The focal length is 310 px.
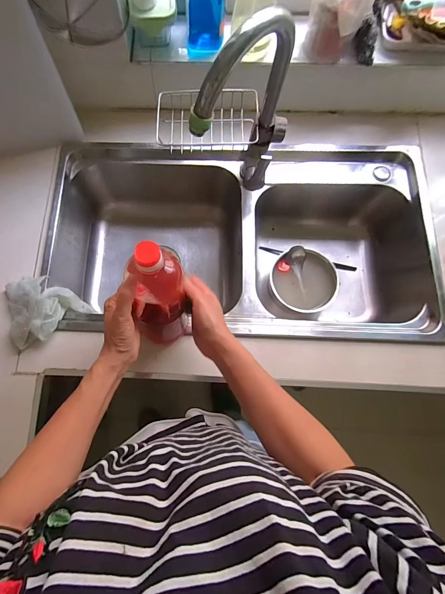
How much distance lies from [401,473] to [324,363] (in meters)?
1.547

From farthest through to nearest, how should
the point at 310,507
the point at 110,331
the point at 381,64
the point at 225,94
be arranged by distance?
the point at 381,64 → the point at 225,94 → the point at 110,331 → the point at 310,507

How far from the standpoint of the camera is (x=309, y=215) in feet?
2.737

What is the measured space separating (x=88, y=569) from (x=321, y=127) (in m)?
0.876

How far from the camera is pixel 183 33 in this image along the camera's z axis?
0.628 m

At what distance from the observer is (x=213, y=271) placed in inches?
32.75

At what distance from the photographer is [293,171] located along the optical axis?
76.7 cm

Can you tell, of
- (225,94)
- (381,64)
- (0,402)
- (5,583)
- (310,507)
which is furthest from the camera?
(0,402)

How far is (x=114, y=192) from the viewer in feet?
2.524

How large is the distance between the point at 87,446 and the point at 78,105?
0.674 m

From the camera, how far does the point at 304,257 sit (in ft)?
2.525

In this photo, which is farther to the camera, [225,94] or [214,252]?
[214,252]

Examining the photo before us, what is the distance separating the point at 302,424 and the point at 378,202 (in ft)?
1.846

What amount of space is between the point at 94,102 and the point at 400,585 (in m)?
0.833

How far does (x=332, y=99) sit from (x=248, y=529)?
2.692 ft

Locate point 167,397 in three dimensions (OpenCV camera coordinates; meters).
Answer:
(-0.254, 0.441, 1.361)

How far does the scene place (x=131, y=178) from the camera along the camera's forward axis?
0.760m

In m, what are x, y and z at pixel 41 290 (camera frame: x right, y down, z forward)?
(-0.344, -0.013, 0.551)

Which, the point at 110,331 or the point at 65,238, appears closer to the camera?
the point at 110,331

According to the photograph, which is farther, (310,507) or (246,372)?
(246,372)

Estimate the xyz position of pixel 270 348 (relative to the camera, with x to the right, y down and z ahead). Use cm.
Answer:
(8.4, 9.4, 59.7)

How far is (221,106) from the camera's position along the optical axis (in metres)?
0.588

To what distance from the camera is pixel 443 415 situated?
1535mm
